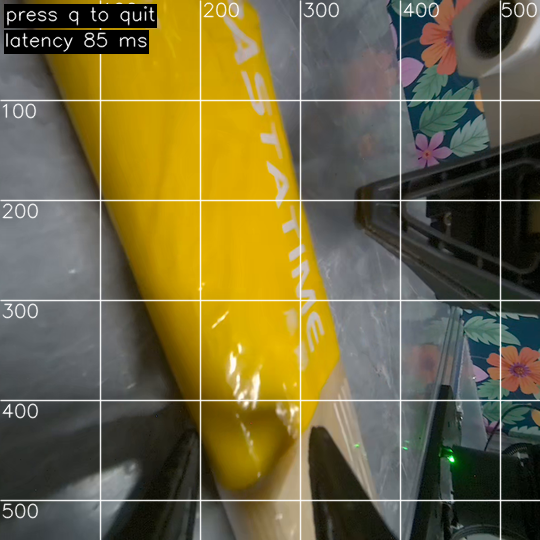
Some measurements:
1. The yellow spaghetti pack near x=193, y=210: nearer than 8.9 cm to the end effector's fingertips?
Yes
